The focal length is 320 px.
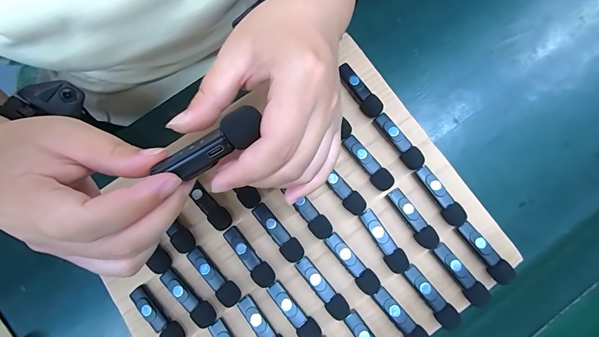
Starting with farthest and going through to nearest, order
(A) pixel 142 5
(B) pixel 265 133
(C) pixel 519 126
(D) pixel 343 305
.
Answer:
1. (C) pixel 519 126
2. (D) pixel 343 305
3. (A) pixel 142 5
4. (B) pixel 265 133

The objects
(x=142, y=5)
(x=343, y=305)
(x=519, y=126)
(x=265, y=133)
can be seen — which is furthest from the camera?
(x=519, y=126)

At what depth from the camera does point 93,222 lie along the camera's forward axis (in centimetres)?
14.0

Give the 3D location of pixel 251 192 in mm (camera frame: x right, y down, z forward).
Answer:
(-47, 23, 310)

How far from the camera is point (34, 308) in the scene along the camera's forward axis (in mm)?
309

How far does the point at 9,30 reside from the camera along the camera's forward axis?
0.640ft

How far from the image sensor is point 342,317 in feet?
0.96

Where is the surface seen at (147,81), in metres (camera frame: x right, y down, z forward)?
(-0.168, -0.096, 0.348)

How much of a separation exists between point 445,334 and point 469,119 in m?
0.21

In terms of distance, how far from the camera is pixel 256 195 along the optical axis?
311 millimetres

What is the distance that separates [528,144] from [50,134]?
40.3cm

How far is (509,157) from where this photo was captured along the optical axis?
327 millimetres

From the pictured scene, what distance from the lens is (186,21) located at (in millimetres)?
252

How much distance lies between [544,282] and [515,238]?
0.165ft

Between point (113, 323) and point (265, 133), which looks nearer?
point (265, 133)

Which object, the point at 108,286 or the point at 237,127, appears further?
the point at 108,286

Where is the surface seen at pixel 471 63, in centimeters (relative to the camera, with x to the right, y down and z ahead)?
(19.0, -11.6, 34.9)

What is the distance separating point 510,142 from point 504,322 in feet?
0.58

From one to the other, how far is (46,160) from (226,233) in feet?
0.56

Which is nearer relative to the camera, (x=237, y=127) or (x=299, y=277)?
(x=237, y=127)

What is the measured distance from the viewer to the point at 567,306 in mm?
311

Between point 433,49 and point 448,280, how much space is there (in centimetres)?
24.5

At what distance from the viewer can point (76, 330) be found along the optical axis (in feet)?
1.00
